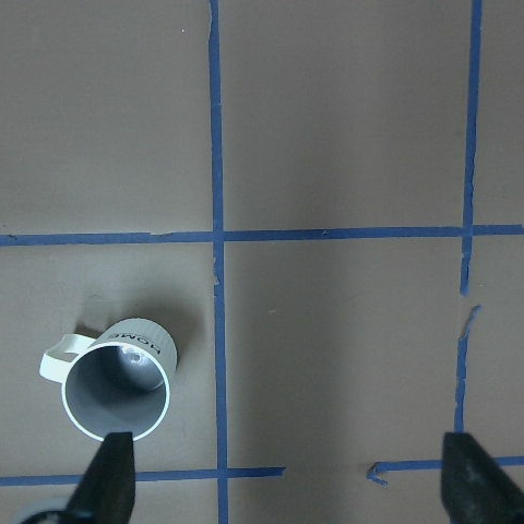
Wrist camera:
Taken left-right from the claw, the cup at (120, 383) is located 136 millimeters to the left.
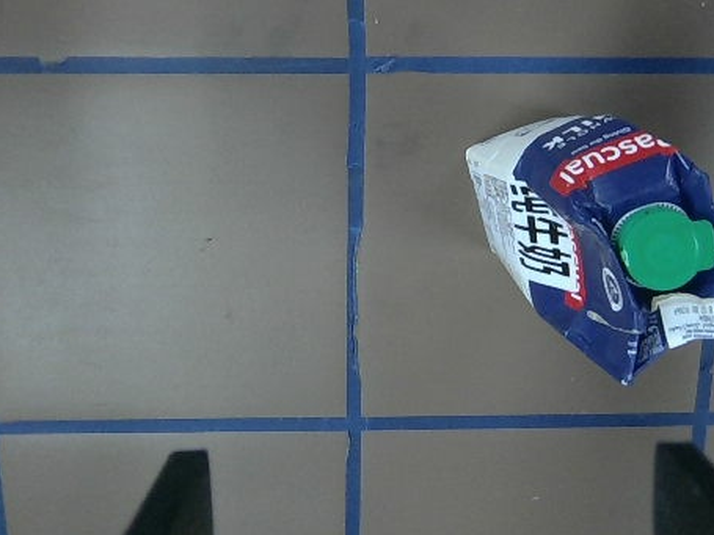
Taken left-right from the claw, the carton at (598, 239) is located 74 millimeters to the right.
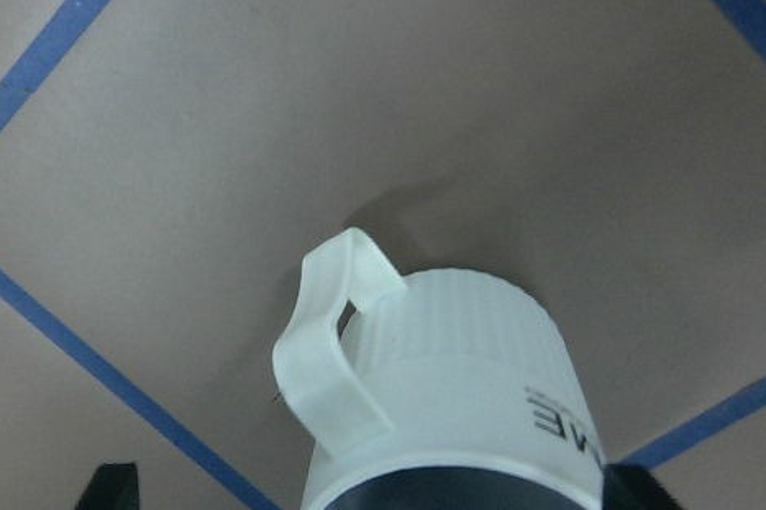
Taken left-right from the claw, the handle at (333, 348) is located 6 millimeters to the left.
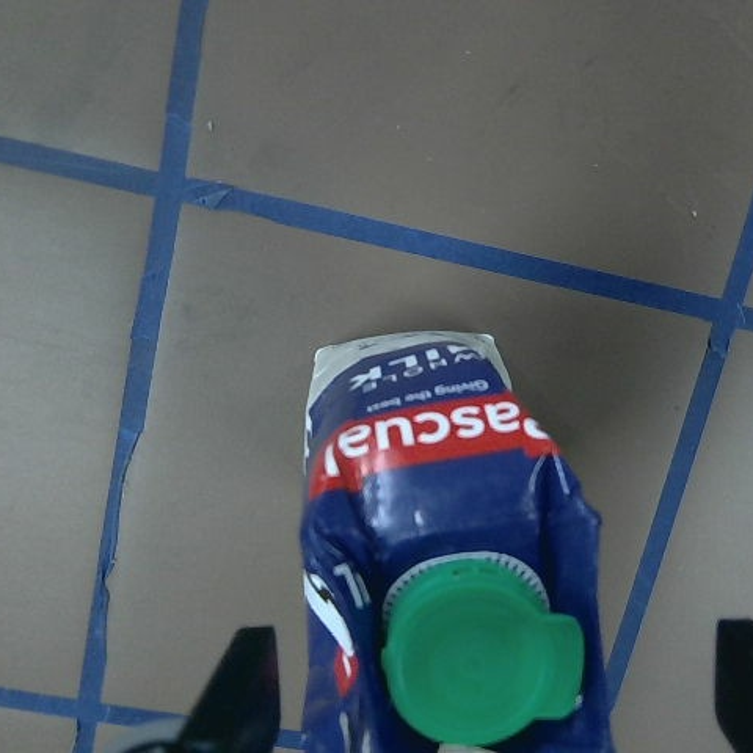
Taken left-right from the claw, the green cap at (480, 653) is located 4 millimeters to the left.
